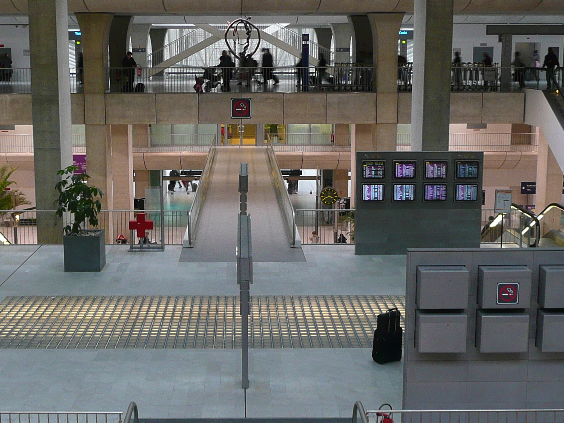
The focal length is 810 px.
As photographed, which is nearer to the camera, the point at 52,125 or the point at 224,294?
the point at 224,294

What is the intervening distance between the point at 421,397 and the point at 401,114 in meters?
21.1

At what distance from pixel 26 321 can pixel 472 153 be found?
31.7 ft

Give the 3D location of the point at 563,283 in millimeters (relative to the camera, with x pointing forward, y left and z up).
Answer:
(9103, -3105, -792)

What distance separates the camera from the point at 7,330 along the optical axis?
41.3 ft

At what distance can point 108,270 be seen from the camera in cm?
1620

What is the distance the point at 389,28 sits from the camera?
2904cm

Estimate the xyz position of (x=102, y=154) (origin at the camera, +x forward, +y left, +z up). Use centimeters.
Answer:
(2956, 665, 212)

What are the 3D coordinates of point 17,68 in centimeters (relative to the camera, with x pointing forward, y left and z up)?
(2950, 985, 534)

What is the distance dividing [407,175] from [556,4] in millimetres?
13284

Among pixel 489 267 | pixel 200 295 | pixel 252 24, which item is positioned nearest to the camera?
pixel 489 267

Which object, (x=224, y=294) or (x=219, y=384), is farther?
(x=224, y=294)

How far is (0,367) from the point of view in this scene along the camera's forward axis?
11.1 meters

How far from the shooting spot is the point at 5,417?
9571 millimetres

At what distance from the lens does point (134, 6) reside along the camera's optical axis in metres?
26.3

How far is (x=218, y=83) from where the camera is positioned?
3024 centimetres

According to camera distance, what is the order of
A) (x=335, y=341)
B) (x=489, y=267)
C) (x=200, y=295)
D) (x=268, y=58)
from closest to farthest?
(x=489, y=267) → (x=335, y=341) → (x=200, y=295) → (x=268, y=58)

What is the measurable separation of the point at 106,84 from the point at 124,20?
3.80 metres

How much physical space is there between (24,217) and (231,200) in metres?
14.5

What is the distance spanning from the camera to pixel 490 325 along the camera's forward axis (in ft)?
29.8

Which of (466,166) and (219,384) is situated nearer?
(219,384)

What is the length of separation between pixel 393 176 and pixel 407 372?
8.21 m

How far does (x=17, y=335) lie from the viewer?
12.4 m
